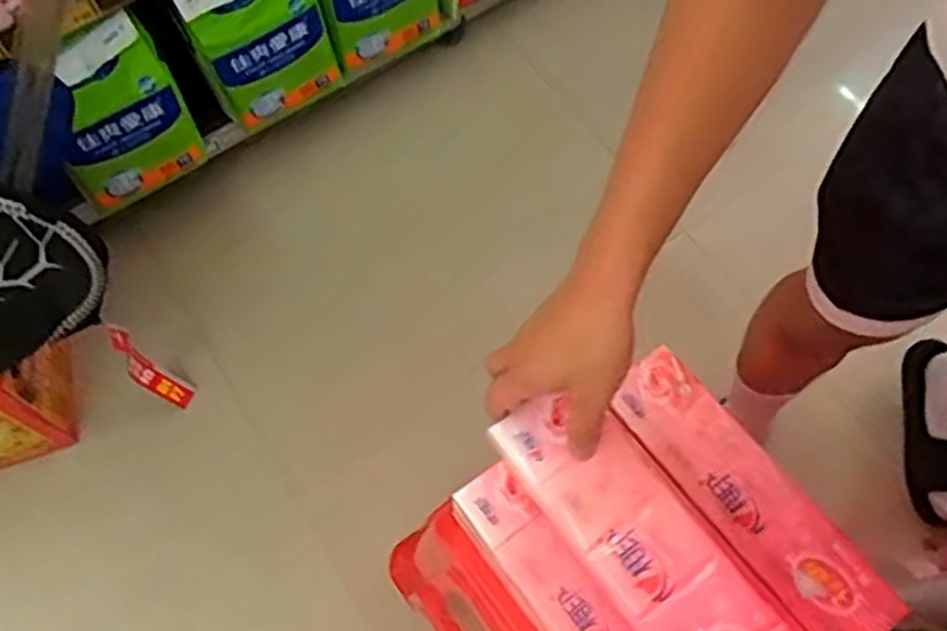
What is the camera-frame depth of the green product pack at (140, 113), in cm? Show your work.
Edges: (75, 38), (157, 191)
Real size parallel to the image plane ≈ 25.7 cm
Size in the image = √((157 - 75)² + (191 - 38)²) = 174 px
Focal length ≈ 790 px
Distance = focal length · real size / size in the image = 790 · 25.7 / 174 = 116.7 cm
